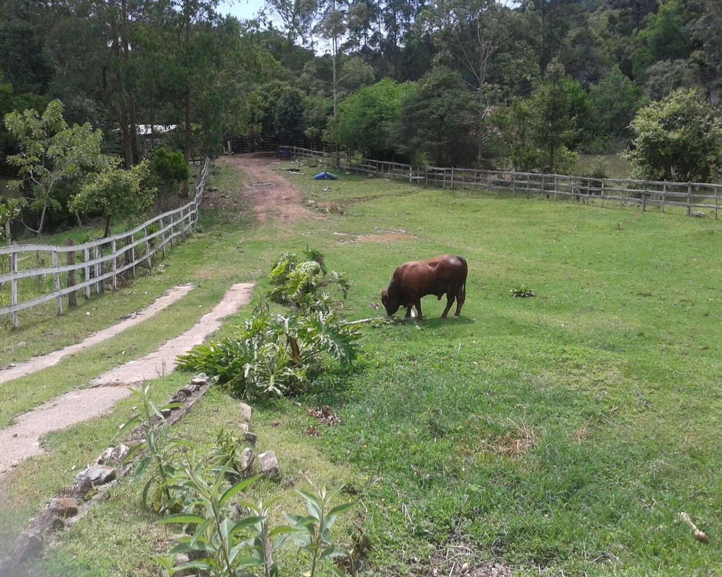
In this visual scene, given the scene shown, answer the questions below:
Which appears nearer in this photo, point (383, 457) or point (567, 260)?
point (383, 457)

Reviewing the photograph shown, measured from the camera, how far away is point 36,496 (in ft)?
14.2

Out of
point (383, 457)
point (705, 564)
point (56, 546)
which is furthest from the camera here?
point (383, 457)

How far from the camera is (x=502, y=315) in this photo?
11938 mm

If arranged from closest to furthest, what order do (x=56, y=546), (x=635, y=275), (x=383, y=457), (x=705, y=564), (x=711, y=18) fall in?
(x=56, y=546), (x=705, y=564), (x=383, y=457), (x=635, y=275), (x=711, y=18)

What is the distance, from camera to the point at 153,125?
3862 centimetres

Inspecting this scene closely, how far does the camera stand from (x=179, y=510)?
434cm

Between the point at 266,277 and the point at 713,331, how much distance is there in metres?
10.4

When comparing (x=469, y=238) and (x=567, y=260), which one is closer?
(x=567, y=260)

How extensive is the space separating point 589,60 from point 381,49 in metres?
25.3

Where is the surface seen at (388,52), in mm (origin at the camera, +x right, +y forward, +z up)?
(3332, 76000, 28170)

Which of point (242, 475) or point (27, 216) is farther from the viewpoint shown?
point (27, 216)

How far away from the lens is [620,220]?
79.7ft

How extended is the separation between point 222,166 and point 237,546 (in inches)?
2012

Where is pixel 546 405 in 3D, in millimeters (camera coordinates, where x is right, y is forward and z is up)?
(2048, 7039, -1300)

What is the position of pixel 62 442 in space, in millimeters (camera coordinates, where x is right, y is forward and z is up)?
(-2576, 5504, -1333)

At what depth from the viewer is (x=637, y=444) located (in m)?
6.23

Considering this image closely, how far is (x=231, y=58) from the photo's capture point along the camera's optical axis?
106 feet

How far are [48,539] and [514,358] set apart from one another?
6.33m

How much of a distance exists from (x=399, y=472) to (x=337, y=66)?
62.1 meters

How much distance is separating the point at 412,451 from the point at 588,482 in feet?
5.27

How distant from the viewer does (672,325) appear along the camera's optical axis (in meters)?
11.3

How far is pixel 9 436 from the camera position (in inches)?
227
